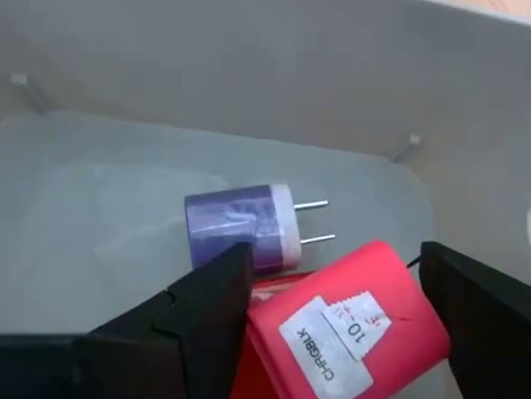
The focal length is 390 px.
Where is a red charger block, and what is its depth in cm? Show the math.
Pixel: (348, 334)
Endpoints: (270, 379), (423, 295)
Size in the image = sqrt((423 - 270)^2 + (379 - 295)^2) = 175 px
Physical size ≈ 3.7 cm
Distance from the camera = focal length * physical size / size in the image = 390 * 3.7 / 175 = 8.2 cm
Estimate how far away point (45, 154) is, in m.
0.136
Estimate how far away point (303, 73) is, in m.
0.129
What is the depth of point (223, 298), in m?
0.077
